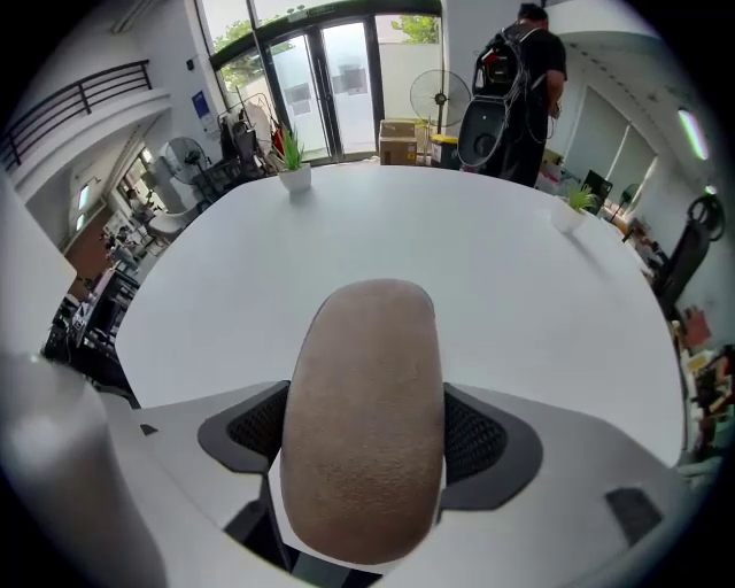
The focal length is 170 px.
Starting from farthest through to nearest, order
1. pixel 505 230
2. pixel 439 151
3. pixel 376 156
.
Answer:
pixel 376 156 → pixel 439 151 → pixel 505 230

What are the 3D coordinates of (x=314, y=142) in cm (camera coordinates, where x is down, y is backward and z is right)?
(-267.1, -231.7, -83.2)

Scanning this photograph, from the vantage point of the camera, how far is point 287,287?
0.610 feet

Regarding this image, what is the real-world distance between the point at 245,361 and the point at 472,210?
1.197 ft

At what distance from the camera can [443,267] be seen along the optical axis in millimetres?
175

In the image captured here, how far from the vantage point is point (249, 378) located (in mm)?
135

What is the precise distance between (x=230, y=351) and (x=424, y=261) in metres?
0.23

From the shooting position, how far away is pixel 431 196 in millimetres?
261

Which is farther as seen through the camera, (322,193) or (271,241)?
(322,193)

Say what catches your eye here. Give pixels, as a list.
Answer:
- backpack (521, 68)
- glasses case (364, 368)
- fan (442, 98)

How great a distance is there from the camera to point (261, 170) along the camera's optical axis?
1.80m

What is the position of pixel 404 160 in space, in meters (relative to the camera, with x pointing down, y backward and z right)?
(-1.730, -1.792, 0.527)

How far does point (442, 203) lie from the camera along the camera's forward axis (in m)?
0.25

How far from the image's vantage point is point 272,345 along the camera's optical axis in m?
0.15

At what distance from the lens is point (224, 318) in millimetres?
176

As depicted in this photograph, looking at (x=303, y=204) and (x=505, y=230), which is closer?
(x=505, y=230)

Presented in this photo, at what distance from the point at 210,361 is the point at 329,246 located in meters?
0.20

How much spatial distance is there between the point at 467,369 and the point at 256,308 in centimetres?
21.5
